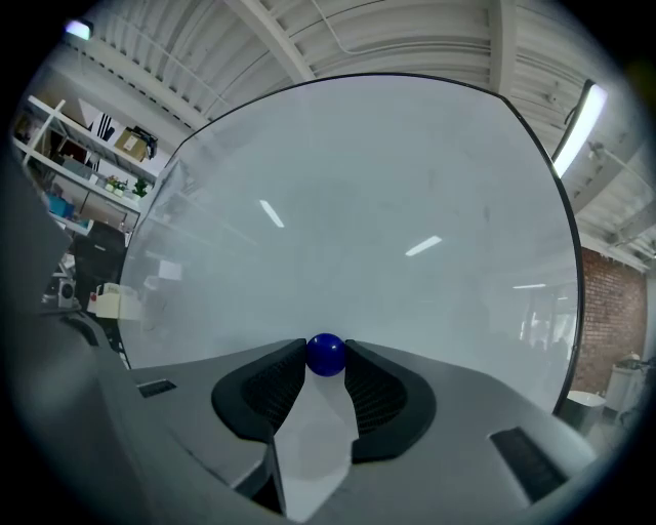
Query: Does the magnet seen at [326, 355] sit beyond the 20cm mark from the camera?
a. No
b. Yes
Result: a
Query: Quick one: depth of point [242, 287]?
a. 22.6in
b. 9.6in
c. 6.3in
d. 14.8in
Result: c
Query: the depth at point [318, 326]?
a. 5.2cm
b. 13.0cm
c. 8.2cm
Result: b
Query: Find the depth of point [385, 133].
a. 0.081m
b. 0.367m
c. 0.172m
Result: c
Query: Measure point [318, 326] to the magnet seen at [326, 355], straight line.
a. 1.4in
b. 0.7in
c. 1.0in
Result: a
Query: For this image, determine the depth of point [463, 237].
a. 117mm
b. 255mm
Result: a
